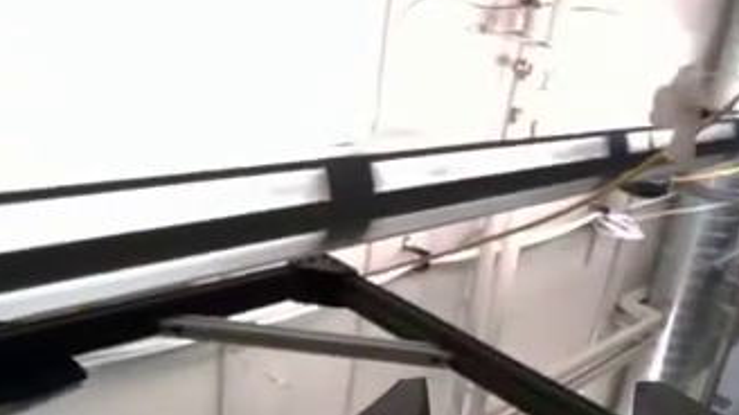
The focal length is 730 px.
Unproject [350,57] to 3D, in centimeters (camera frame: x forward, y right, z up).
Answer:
(264.4, -5.6, 51.3)

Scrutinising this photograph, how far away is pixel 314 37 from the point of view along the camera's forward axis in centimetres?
252.6

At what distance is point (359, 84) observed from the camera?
2697mm

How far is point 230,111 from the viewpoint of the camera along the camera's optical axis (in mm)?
2407

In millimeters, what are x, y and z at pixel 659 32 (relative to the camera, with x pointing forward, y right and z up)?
(3750, 1505, 908)

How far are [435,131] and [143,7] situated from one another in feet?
4.13

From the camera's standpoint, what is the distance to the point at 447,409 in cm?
350.6

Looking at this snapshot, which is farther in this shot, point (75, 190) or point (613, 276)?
point (613, 276)

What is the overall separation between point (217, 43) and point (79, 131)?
18.66 inches

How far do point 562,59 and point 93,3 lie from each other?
202.6cm

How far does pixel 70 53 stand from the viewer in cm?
206.5

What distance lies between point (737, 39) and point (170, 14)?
139.74 inches

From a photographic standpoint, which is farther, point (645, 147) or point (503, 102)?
point (503, 102)

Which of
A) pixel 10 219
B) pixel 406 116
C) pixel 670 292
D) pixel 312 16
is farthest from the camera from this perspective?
pixel 670 292

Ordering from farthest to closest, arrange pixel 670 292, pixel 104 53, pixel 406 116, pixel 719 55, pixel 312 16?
1. pixel 670 292
2. pixel 719 55
3. pixel 406 116
4. pixel 312 16
5. pixel 104 53

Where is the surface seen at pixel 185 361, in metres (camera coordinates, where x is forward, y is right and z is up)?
(2.442, -0.589, -0.506)

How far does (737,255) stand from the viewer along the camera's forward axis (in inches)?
200.09

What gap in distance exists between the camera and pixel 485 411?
3.71 m

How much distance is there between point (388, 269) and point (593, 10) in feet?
4.96

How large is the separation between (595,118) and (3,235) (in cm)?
308.9

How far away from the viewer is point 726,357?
5.49 m

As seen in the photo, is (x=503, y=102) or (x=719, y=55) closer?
(x=503, y=102)

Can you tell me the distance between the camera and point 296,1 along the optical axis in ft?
8.02
